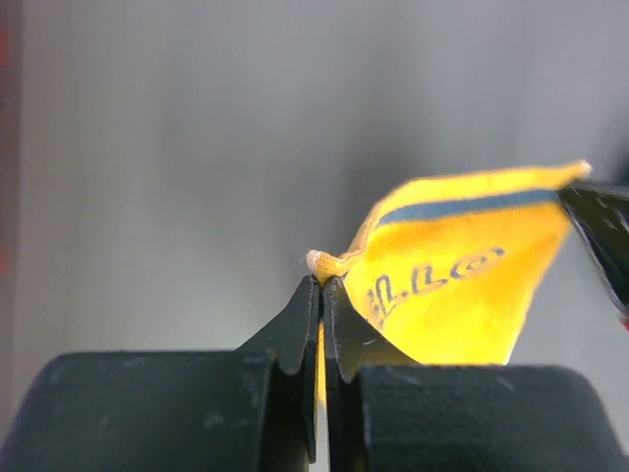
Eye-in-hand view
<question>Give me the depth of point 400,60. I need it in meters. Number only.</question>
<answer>0.370</answer>
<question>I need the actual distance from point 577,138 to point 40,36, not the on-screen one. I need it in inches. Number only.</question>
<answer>21.5</answer>
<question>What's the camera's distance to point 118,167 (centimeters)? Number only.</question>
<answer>30.1</answer>
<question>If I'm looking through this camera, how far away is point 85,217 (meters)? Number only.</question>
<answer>0.298</answer>
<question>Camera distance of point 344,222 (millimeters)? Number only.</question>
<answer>371</answer>
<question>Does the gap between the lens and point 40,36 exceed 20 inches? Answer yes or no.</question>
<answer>No</answer>
